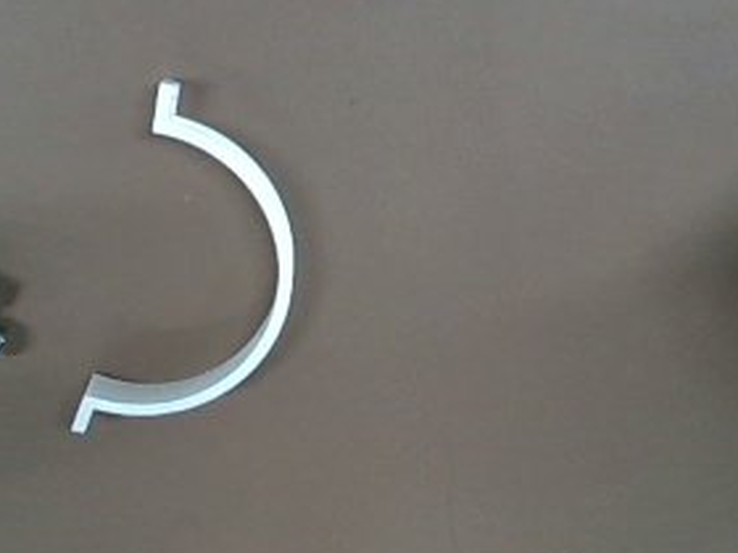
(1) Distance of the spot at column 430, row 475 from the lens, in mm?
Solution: It's about 576 millimetres away.
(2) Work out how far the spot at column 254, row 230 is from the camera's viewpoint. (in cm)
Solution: 53.2 centimetres or so.
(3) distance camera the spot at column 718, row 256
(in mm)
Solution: The spot at column 718, row 256 sits about 551 millimetres away.
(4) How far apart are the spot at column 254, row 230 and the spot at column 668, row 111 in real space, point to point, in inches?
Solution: Around 8.7 inches, point to point.
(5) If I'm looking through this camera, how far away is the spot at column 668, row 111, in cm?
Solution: Roughly 52.7 centimetres.
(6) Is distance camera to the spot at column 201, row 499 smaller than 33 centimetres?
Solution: No
